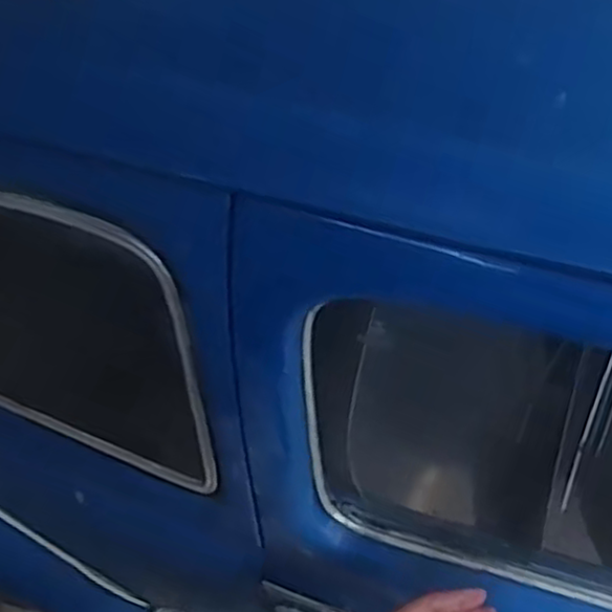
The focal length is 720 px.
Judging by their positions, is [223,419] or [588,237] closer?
[223,419]

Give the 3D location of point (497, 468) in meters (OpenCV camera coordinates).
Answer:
(0.326, 0.275, 1.205)

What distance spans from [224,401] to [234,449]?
2.46 inches

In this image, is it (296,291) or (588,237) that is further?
(588,237)

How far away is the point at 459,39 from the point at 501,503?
0.816 metres

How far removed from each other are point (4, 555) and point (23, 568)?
1.89 inches

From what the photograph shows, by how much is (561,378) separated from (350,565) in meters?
0.681

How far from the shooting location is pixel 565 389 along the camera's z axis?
123.1cm

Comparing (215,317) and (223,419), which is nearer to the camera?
(215,317)

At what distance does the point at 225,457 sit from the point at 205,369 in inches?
4.46

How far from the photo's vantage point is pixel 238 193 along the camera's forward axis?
1.603 feet

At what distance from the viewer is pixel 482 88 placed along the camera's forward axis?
0.692m

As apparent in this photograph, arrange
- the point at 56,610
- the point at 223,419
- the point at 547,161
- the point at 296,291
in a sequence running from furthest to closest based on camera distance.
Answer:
the point at 56,610, the point at 547,161, the point at 223,419, the point at 296,291

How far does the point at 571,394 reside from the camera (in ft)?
4.017

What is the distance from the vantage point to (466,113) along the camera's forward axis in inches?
27.17

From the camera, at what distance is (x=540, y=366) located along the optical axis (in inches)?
49.83

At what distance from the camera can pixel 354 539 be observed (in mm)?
700

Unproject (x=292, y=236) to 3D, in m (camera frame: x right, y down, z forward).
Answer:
(-0.008, -0.049, 0.510)

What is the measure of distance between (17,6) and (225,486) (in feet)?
1.484

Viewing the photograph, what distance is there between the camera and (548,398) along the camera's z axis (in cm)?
122.7

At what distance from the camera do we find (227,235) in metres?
0.502

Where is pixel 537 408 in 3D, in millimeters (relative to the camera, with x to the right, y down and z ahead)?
(402, 177, 1224)

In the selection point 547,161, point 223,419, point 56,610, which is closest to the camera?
point 223,419
